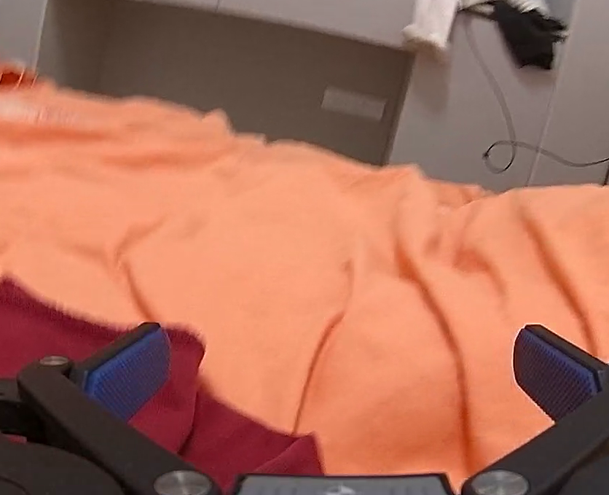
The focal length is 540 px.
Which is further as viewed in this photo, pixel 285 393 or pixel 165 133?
pixel 165 133

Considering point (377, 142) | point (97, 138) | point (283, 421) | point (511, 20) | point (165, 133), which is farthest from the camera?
point (377, 142)

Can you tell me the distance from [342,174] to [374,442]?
39.3 centimetres

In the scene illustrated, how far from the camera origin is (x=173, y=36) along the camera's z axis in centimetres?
218.6

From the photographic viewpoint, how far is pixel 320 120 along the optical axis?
2.218 metres

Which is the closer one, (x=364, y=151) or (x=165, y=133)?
(x=165, y=133)

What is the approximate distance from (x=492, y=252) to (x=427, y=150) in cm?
132.4

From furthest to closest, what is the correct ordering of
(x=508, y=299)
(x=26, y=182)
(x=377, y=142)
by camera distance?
(x=377, y=142)
(x=26, y=182)
(x=508, y=299)

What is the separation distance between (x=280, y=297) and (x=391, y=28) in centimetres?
147.4

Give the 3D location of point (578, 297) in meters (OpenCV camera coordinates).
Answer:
(0.175, 0.035, 0.316)

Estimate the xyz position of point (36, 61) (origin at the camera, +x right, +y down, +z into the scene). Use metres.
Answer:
(-1.040, -0.683, 1.803)

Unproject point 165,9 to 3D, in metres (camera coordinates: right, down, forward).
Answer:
(-0.621, -1.023, 2.147)

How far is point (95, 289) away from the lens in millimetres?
323

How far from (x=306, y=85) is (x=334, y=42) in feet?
0.708

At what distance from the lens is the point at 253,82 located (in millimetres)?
2209

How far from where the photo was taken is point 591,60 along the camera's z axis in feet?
4.944

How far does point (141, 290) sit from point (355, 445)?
166 millimetres

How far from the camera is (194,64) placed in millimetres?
2218

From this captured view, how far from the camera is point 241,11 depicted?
5.423 feet

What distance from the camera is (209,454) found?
0.198 metres

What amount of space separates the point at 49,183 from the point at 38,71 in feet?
5.665

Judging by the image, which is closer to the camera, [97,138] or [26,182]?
[26,182]

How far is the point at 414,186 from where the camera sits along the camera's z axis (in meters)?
0.499
